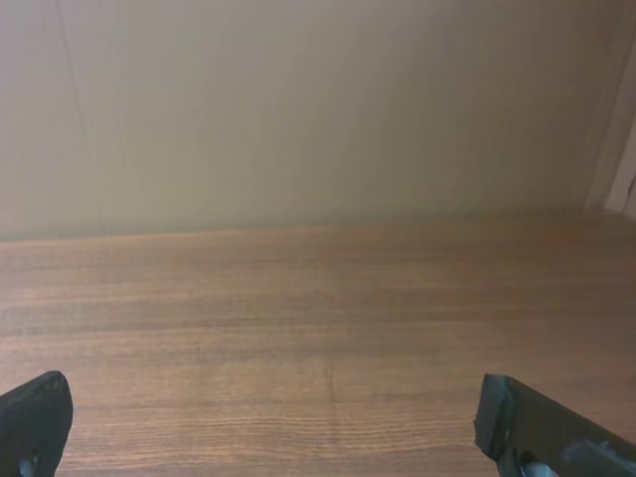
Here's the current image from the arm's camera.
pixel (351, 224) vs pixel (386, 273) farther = pixel (351, 224)
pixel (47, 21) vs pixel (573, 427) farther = pixel (47, 21)
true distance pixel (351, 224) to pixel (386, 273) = 6in
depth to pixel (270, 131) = 23in
